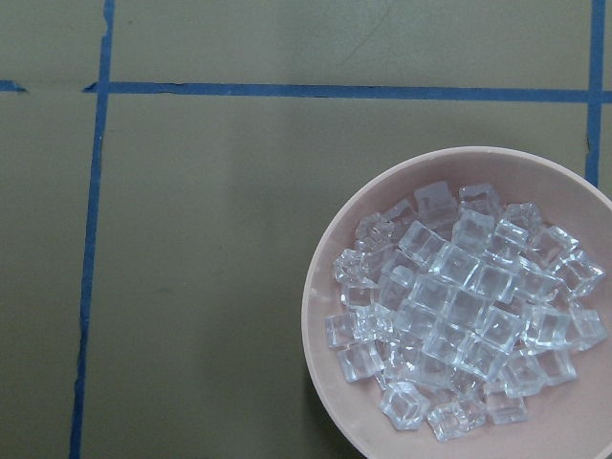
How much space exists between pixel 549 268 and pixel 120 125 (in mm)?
353

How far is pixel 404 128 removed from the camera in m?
0.357

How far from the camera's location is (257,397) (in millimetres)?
362

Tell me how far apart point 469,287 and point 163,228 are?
24.8 centimetres

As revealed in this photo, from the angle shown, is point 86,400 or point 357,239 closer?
point 357,239

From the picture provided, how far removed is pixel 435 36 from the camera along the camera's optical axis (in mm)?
356

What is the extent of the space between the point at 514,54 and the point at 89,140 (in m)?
0.361

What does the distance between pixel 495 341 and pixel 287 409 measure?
17.2 centimetres

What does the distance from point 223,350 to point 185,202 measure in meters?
0.128

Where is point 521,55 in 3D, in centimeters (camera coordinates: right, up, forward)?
(16.9, 13.6, 34.8)

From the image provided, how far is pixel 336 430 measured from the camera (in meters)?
0.355

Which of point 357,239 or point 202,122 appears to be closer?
point 357,239

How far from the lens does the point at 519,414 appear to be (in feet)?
0.967

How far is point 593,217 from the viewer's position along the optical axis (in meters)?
0.263

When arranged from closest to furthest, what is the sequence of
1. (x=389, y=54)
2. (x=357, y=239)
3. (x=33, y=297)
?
(x=357, y=239) < (x=389, y=54) < (x=33, y=297)

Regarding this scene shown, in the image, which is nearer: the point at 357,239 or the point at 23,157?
the point at 357,239

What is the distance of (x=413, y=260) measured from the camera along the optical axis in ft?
0.993

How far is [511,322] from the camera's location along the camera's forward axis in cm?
28.9

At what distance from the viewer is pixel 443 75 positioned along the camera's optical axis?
35.5cm

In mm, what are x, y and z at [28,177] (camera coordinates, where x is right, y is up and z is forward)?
(-247, 45, 391)

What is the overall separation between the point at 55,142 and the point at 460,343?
369 millimetres

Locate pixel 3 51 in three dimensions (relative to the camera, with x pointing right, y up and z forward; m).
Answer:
(-0.275, 0.160, 0.397)

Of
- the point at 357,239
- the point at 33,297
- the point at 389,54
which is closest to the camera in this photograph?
the point at 357,239
